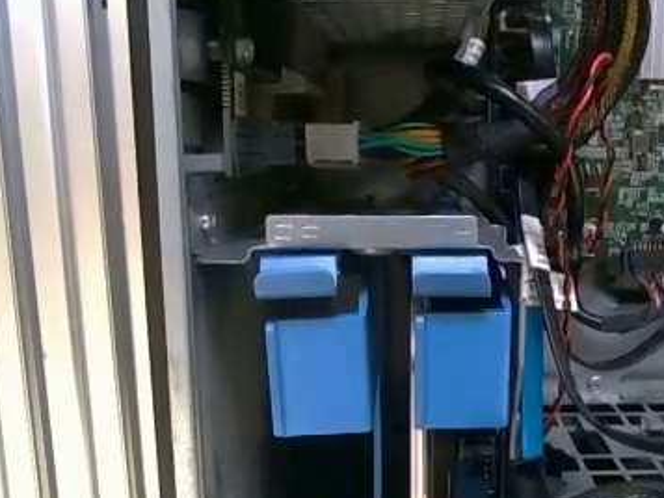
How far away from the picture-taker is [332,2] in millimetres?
188

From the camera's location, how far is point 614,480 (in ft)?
0.761

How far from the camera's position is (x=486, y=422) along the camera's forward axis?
158mm

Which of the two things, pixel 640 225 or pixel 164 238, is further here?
pixel 640 225

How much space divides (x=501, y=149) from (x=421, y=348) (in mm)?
95

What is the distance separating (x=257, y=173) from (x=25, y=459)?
0.719ft

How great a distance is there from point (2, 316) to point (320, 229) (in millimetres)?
219

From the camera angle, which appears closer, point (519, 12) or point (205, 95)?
point (205, 95)

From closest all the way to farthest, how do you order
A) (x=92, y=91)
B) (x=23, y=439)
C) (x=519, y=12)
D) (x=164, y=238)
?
(x=164, y=238) → (x=519, y=12) → (x=92, y=91) → (x=23, y=439)

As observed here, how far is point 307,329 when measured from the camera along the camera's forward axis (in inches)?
6.24

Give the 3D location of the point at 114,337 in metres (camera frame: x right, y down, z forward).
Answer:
(-0.090, 0.037, 0.323)

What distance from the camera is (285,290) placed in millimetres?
154

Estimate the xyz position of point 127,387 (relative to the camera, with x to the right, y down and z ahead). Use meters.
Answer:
(-0.086, 0.059, 0.326)

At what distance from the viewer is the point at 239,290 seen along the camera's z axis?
0.551 ft

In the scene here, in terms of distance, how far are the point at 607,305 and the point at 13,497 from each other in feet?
0.880

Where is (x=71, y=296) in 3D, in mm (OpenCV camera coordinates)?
(-107, 20, 322)

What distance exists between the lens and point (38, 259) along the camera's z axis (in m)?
0.321

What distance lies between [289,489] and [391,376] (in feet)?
0.312

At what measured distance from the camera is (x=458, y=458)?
0.167 metres

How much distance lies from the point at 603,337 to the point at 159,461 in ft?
0.676

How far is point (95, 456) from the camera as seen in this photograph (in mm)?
331

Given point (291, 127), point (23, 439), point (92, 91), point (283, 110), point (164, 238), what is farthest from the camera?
point (23, 439)
